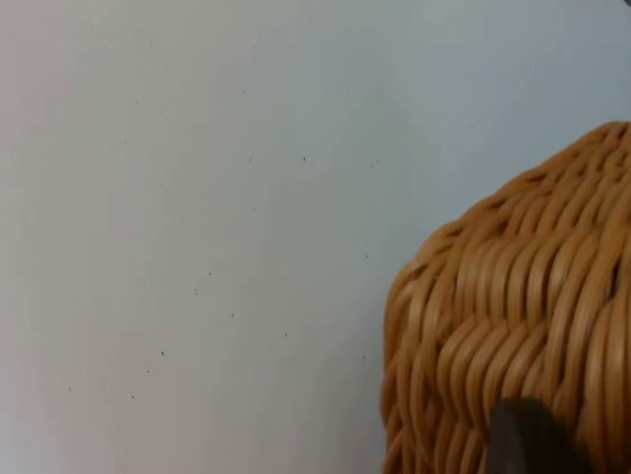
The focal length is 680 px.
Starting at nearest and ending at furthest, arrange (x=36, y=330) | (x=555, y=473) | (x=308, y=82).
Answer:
(x=555, y=473), (x=36, y=330), (x=308, y=82)

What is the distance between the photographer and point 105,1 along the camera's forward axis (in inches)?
9.68

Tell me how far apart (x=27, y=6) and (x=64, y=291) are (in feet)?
0.308

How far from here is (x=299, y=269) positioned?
1.013ft

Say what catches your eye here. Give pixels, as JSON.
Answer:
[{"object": "woven wall", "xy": [547, 331]}]

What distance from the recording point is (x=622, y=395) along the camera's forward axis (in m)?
0.109

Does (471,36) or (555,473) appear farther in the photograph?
(471,36)

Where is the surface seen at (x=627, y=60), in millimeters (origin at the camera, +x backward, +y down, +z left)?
(-548, -139, -247)

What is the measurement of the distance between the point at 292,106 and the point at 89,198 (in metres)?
0.103

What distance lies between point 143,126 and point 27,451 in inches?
4.70

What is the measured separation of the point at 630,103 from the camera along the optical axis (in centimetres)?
55.5

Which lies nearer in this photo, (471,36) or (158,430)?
(158,430)

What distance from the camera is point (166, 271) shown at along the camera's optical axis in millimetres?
262

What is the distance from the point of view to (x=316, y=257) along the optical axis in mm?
316

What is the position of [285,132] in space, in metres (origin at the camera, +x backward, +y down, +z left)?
(-0.303, -0.046, 0.013)

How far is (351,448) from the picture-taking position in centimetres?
33.5

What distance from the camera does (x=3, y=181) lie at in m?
0.223
